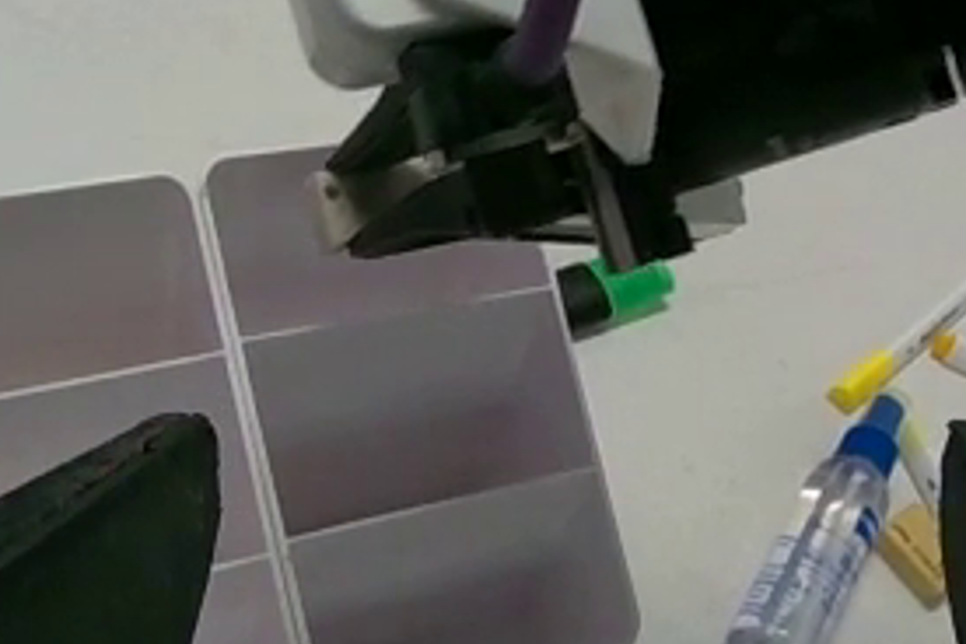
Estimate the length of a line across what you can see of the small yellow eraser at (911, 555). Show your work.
Actual size ≈ 3.3 cm
Opposite edges: (905, 510), (918, 600)
Size in the image = sqrt((918 - 905)^2 + (600 - 510)^2) = 91 px
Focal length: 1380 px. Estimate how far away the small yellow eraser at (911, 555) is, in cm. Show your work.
Depth = focal length * actual size / size in the image = 1380 * 3.3 / 91 = 50.0 cm
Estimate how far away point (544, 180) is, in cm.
25.3
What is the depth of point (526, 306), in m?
0.410
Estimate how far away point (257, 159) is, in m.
0.383
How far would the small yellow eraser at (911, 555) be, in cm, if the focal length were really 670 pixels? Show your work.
Depth = focal length * actual size / size in the image = 670 * 3.3 / 91 = 24.3 cm
